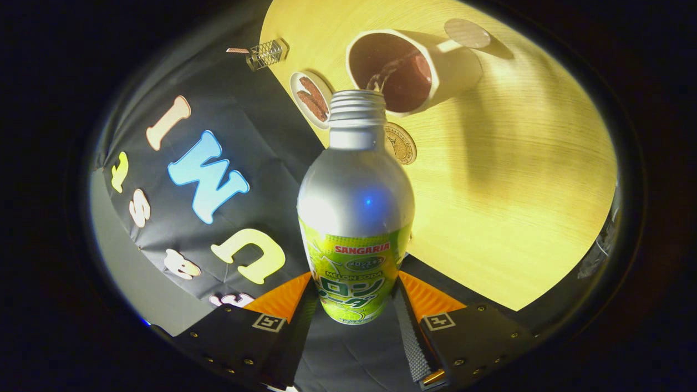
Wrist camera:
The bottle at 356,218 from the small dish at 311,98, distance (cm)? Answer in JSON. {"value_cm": 47.6}
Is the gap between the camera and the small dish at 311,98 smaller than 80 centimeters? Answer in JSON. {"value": true}
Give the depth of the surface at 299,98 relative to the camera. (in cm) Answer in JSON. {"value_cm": 46.3}
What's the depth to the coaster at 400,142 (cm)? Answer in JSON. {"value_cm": 31.1}
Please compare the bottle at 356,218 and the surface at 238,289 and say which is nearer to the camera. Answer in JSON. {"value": "bottle at 356,218"}
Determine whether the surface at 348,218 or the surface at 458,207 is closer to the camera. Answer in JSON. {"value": "surface at 348,218"}
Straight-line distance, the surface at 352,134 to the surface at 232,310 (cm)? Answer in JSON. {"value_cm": 12.6}
